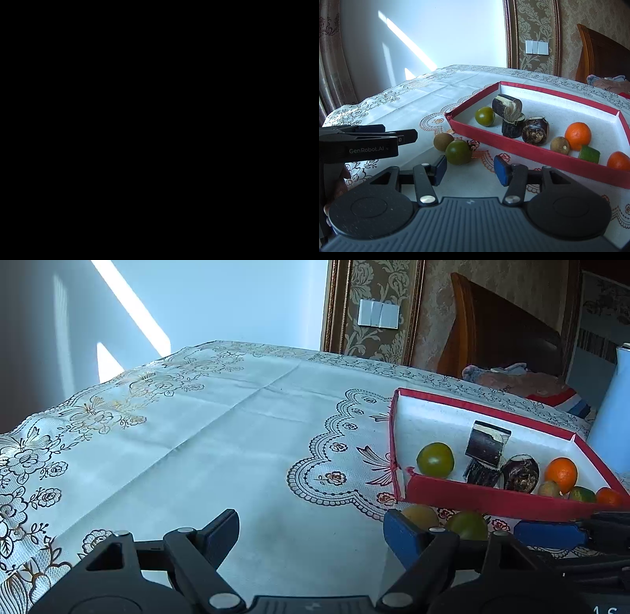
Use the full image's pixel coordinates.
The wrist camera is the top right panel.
From where this photo was taken, how far away is the round green fruit at column 458, row 152?
A: 30.3 cm
B: 17.2 cm
B: 17.2 cm
Estimate the depth separation of the spot at column 588, row 90 relative to the spot at column 365, row 174.
A: 40.7 cm
B: 10.5 cm
C: 20.6 cm
C: 20.6 cm
Is the spot at column 425, row 32 set back farther from the camera than the spot at column 497, row 119?
A: Yes
B: No
A: Yes
Camera distance of the spot at column 492, row 71?
A: 58.1 cm
B: 18.0 cm
C: 39.3 cm
D: 26.6 cm
A: 58.1 cm
How far does the spot at column 588, row 125 lie from the point of view of this shot?
A: 82.2 cm
B: 33.4 cm
C: 21.3 cm
D: 52.4 cm
C: 21.3 cm
